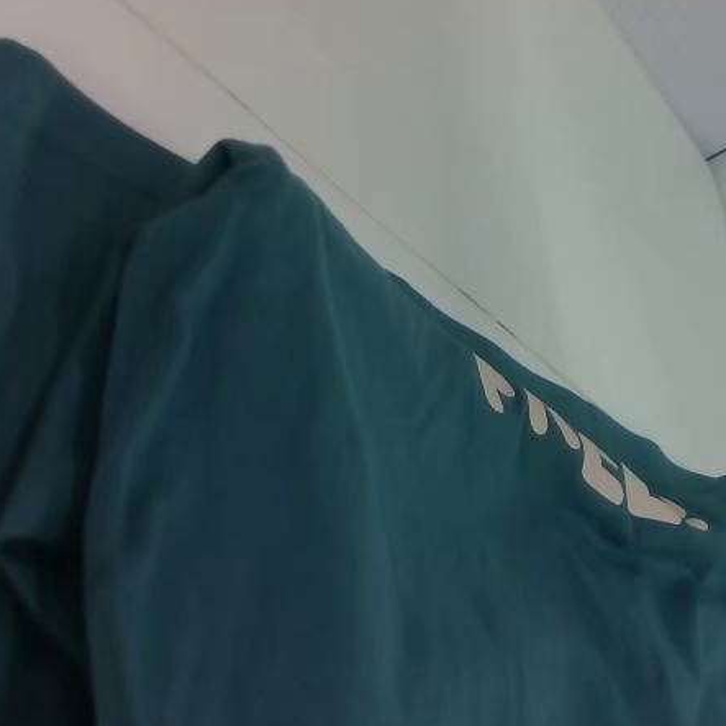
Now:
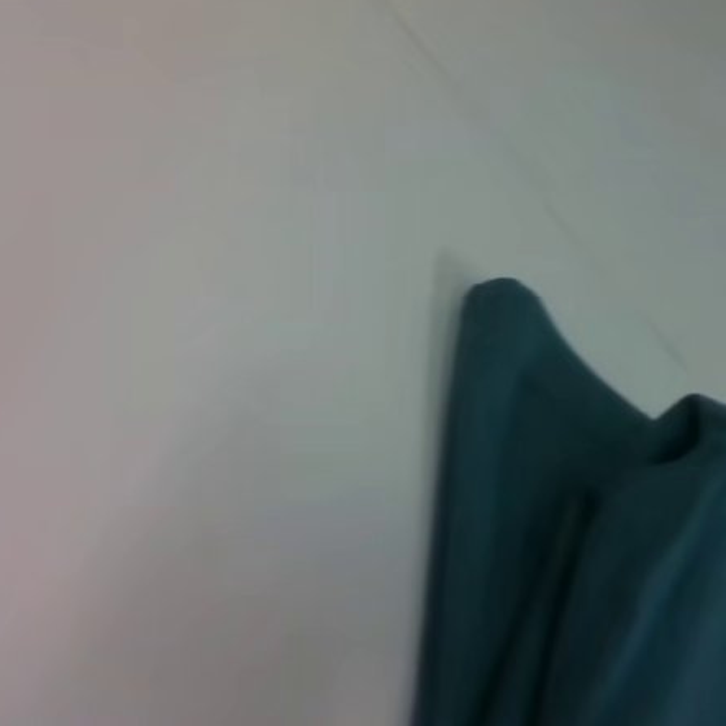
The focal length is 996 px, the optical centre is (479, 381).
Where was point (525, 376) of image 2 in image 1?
[40, 134]
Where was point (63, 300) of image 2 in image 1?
out of view
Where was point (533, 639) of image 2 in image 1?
[70, 379]
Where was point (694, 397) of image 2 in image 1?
[225, 141]
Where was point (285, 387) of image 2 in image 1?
out of view
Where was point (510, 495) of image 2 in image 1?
[35, 253]
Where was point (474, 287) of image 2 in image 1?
out of view
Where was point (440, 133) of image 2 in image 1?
out of view
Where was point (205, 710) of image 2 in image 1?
out of view
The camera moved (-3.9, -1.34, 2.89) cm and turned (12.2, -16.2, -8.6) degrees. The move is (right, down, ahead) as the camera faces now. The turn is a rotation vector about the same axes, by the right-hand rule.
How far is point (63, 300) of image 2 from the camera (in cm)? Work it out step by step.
Same point in image 1: out of view, so can't triangulate
Depth by eye ≈ 16.6 cm
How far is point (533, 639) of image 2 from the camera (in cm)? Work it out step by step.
Same point in image 1: (70, 379)
Lens distortion: small
Without the rotation = (70, 379) rotated by (-12.2, 16.2, 8.6) degrees = (357, 549)
Parallax in x = 357 - 533 = -176 px
Pixels from centre = 357 - 479 = -122 px
Depth = (focal length × move right - pixels from centre × move ahead) / parallax = (996 × (-3.9) - (-122) × 2.89) / (-176) = (-3884.4 - (-352.58)) / (-176) = -3531.82 / (-176) = 20.1 cm
